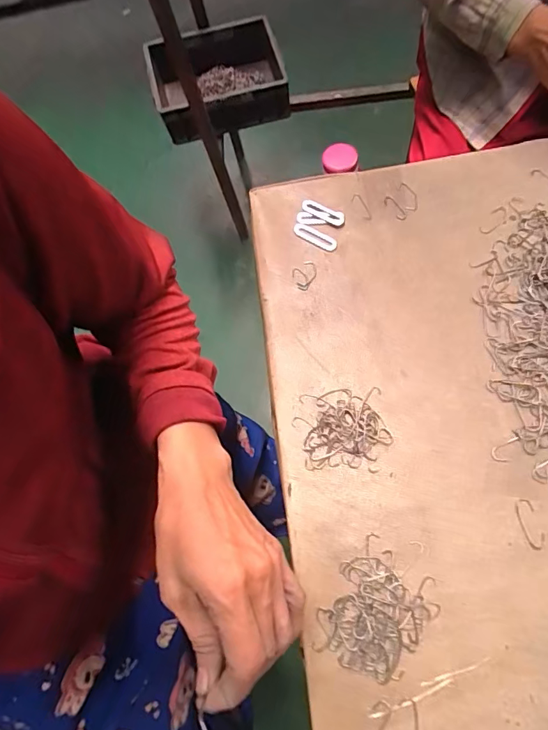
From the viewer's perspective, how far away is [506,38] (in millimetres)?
486

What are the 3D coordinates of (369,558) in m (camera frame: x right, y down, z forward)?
(0.083, 0.165, 0.359)

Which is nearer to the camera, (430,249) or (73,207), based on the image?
(73,207)

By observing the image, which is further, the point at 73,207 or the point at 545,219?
the point at 545,219

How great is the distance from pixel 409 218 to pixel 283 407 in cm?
26.0

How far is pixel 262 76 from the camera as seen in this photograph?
3.877 ft

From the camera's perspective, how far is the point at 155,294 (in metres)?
0.351

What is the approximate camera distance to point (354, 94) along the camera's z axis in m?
1.156

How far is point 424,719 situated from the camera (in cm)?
31.5

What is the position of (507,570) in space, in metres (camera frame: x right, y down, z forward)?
(0.196, 0.171, 0.339)

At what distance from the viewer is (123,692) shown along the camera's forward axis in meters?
0.459

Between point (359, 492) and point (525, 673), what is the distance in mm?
183

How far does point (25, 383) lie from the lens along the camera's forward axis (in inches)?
9.30

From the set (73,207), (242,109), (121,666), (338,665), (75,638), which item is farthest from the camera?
(242,109)

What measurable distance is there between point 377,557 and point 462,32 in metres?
0.627

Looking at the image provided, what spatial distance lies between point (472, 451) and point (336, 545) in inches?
5.87

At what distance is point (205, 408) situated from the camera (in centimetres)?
31.9

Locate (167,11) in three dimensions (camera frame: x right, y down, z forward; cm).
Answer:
(-20.0, -68.6, 85.1)

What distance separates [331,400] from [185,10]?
130.0 cm

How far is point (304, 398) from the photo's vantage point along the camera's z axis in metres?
0.419

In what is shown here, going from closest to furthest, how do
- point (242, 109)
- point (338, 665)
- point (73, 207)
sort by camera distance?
point (73, 207)
point (338, 665)
point (242, 109)

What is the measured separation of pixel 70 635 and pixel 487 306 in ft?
1.642
